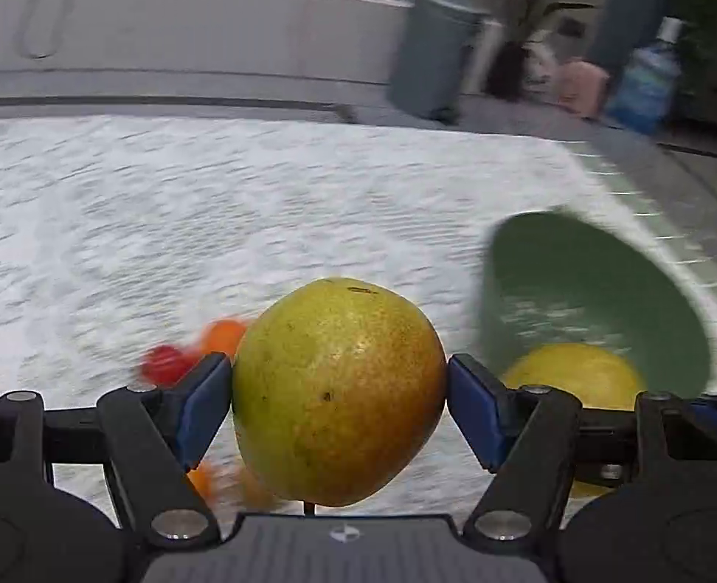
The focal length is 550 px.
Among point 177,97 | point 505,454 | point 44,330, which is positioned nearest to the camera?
point 505,454

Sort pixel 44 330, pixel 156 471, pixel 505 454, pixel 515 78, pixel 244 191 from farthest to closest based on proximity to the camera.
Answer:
pixel 515 78 → pixel 244 191 → pixel 44 330 → pixel 505 454 → pixel 156 471

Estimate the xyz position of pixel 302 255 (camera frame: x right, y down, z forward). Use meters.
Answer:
(-0.046, -0.029, 0.450)

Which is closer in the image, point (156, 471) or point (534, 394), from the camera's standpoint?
point (156, 471)

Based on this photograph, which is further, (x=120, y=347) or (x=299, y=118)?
(x=299, y=118)

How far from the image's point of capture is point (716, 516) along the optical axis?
57 mm

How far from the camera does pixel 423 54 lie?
1657 millimetres

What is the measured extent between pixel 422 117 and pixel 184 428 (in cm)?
181.0

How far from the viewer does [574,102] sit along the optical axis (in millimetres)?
2228

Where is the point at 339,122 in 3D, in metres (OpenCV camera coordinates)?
(-0.056, -0.509, 1.609)

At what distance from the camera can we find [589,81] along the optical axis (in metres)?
2.143

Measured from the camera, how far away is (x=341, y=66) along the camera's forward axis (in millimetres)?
1796

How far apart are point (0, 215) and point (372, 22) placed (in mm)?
1615

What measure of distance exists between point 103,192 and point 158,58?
4.413 feet

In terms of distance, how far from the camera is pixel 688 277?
23.20 inches

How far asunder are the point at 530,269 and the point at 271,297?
0.215m

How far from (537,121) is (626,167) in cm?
40.9

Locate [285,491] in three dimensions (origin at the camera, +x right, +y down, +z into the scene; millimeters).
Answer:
(-19, 53, 139)

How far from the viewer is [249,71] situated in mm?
1697

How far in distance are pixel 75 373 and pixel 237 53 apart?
1.574m

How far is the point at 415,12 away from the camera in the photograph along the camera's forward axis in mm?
1616

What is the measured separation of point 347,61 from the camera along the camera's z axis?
1792 millimetres
